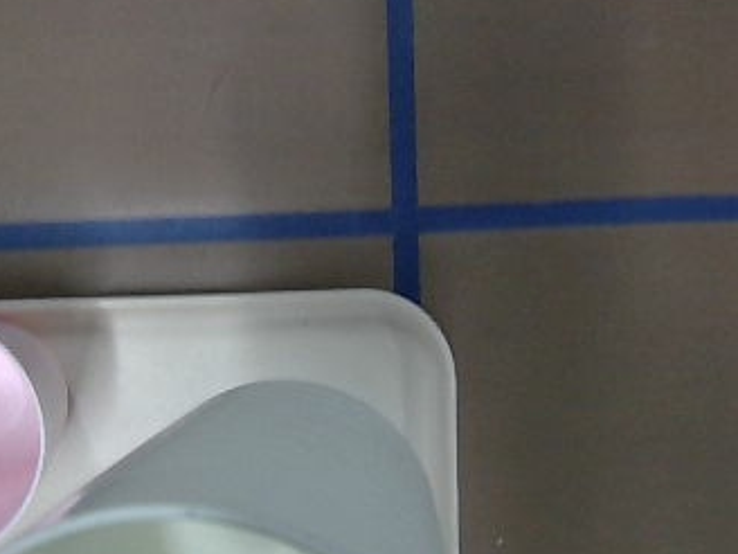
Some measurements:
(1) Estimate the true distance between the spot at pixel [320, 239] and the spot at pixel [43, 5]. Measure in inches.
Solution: Somewhere around 5.1 inches.
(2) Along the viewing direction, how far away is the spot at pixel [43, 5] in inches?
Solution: 15.0 inches from the camera.
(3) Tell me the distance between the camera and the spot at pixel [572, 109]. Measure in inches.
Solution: Around 15.7 inches.
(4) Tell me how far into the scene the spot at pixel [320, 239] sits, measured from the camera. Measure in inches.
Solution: About 15.5 inches.
